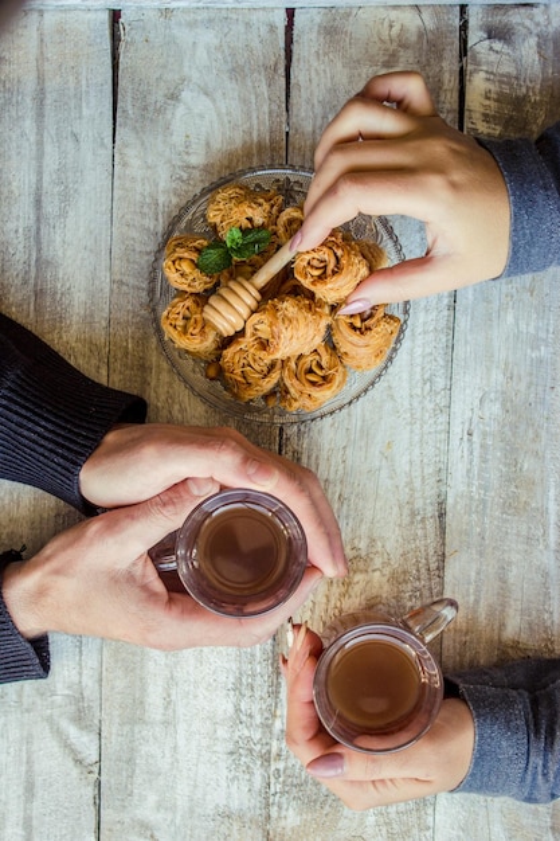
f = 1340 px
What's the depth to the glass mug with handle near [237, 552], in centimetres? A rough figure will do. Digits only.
85

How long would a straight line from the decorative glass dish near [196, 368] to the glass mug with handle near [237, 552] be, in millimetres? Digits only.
128

